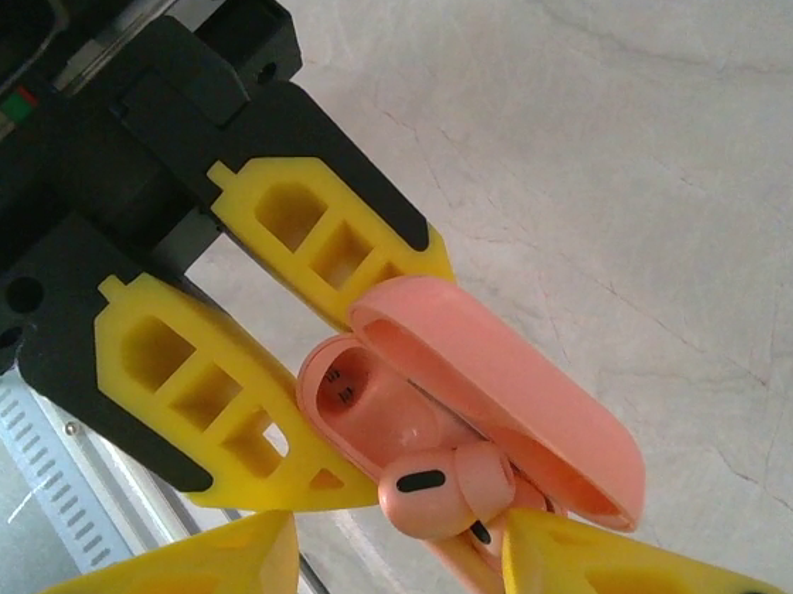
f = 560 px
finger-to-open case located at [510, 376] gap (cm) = 3.3
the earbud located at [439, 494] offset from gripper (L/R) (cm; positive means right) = 0.7
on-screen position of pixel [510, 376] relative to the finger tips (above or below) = above
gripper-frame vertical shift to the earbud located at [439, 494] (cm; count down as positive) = -0.9
